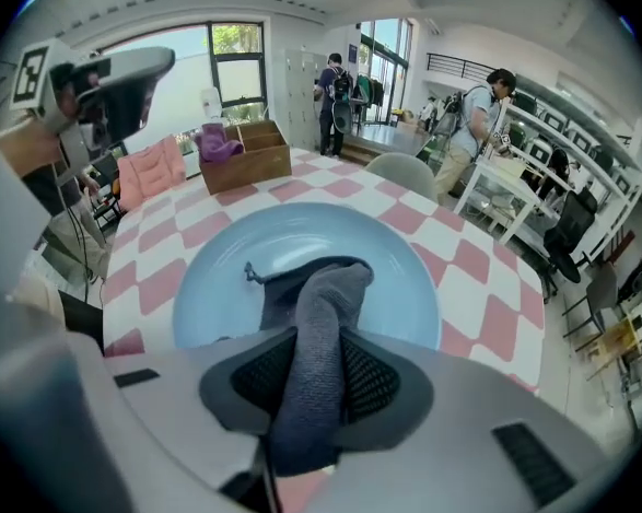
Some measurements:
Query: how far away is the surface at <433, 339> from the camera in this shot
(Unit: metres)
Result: The camera is 0.116 metres from the surface at <433, 339>.
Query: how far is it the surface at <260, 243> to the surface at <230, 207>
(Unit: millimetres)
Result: It comes to 138 millimetres.
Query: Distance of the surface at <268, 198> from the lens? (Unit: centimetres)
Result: It's about 30.0 centimetres away.
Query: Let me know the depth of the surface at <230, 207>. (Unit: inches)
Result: 11.1 inches, roughly.
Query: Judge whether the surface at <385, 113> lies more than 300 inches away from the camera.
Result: no
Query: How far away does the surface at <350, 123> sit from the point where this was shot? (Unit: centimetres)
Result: Depth: 202.2 centimetres.
